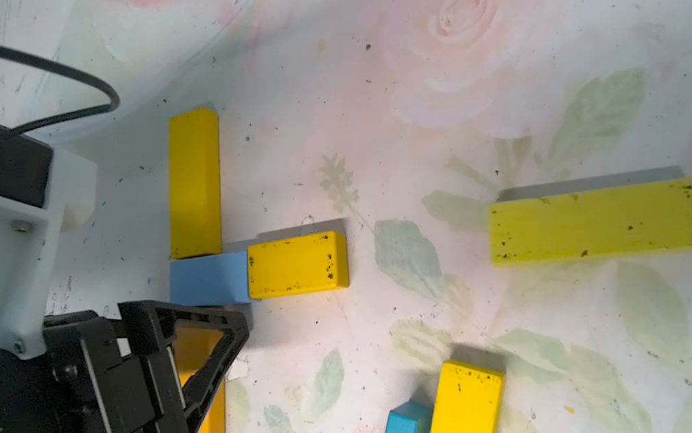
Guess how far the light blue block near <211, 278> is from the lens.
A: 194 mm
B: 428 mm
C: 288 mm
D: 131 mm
C: 288 mm
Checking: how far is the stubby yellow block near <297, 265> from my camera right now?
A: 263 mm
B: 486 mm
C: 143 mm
A: 263 mm
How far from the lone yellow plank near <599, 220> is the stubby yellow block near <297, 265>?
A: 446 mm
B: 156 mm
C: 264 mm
B: 156 mm
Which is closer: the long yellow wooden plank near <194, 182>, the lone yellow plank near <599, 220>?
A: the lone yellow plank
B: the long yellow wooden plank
A: the lone yellow plank
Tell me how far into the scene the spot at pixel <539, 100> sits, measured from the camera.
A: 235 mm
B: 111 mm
A: 235 mm
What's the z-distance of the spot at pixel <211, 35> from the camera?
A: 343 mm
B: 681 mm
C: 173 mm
A: 343 mm
